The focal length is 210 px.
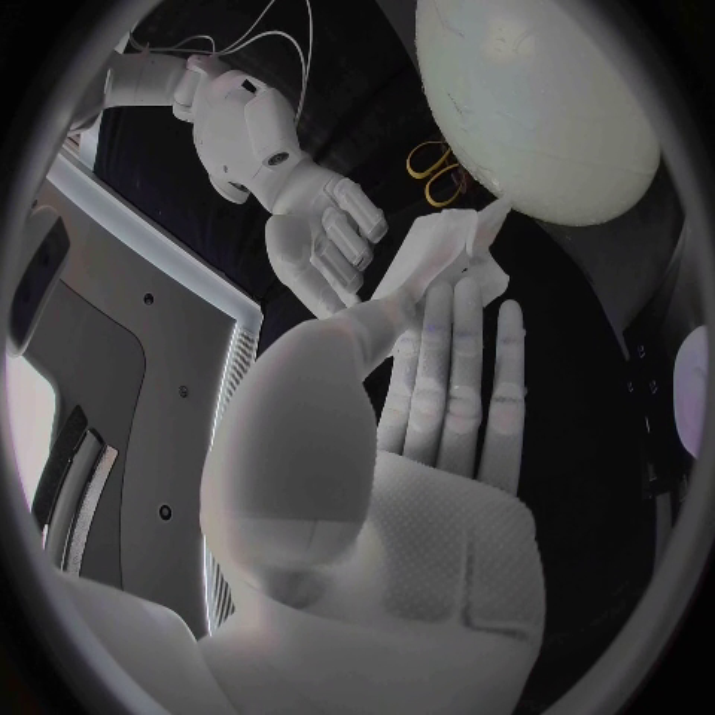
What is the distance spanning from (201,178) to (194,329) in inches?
31.49

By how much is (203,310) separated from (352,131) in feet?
4.364

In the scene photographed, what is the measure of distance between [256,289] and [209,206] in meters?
0.670

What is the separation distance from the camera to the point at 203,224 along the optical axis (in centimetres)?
101.5

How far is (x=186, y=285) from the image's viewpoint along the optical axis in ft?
3.625

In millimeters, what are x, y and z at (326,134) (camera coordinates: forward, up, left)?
(751, 881, 161)

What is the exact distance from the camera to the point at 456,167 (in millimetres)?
242

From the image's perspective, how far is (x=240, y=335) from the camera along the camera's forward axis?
1423mm

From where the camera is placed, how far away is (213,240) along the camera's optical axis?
112.4cm

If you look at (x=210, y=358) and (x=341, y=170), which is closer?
(x=341, y=170)

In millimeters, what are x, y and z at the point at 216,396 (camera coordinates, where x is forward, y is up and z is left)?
(1184, -211, 989)

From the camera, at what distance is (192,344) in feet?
3.611

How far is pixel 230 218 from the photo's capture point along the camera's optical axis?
102.6cm

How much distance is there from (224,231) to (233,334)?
0.615m

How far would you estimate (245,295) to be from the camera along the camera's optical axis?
1506mm

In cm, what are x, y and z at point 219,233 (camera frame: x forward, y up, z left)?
(109.0, 69.3, 96.1)

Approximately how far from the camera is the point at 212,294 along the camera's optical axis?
127.0 cm

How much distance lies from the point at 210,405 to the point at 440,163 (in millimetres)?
1526

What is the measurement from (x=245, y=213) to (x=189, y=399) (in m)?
1.013
